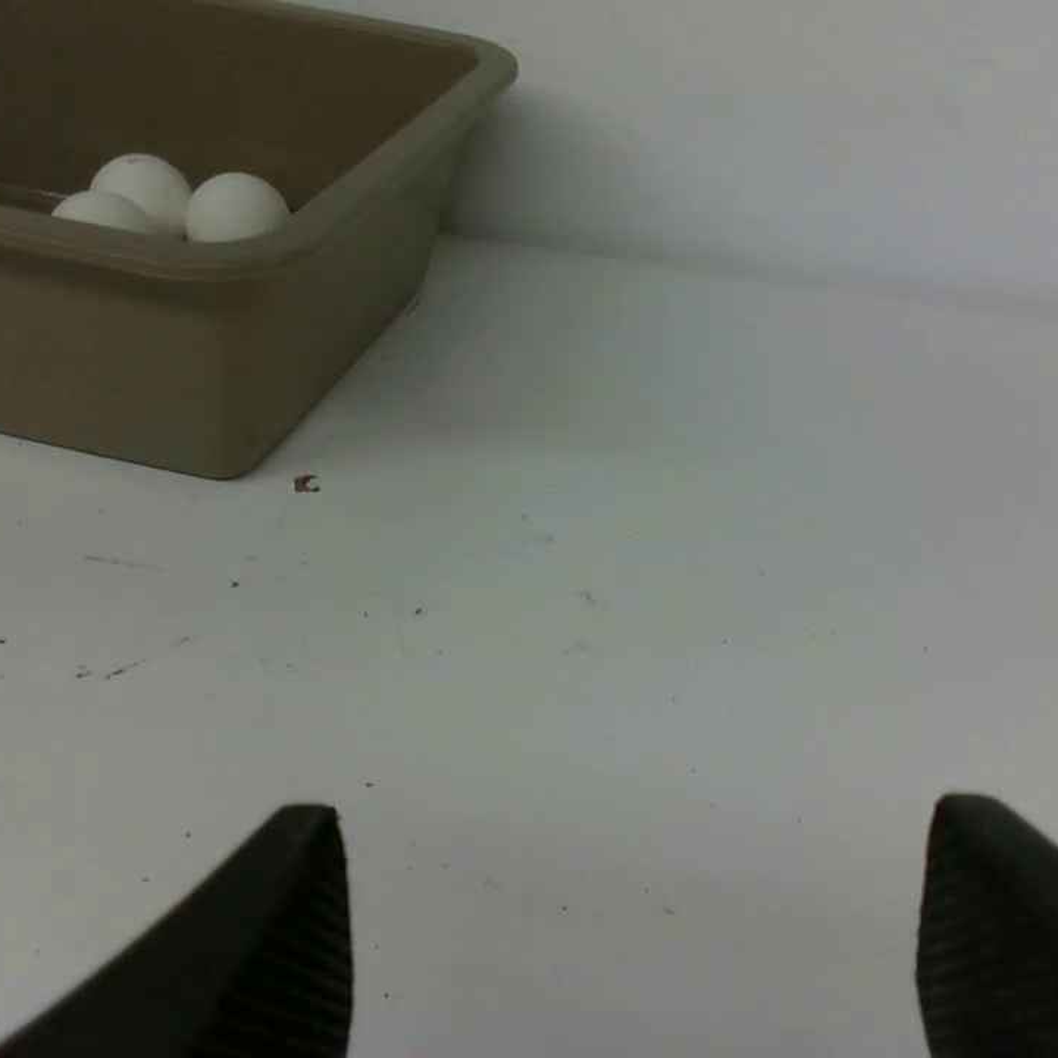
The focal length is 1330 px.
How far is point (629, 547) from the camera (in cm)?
41.4
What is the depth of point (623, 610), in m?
0.389
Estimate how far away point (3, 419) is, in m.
0.427
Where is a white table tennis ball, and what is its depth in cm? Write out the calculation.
Pixel: (238, 207)
Endpoints: (187, 213), (283, 197)
Apparent size = √((283 - 187)² + (213 - 197)²) = 97 px
Actual size ≈ 3.7 cm
Depth = focal length × actual size / apparent size = 1330 × 3.7 / 97 = 50.7 cm
